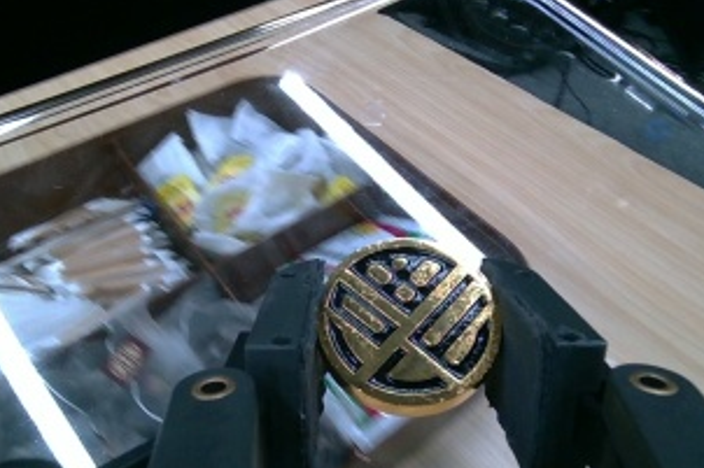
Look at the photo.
object width the round brass knob = 3cm
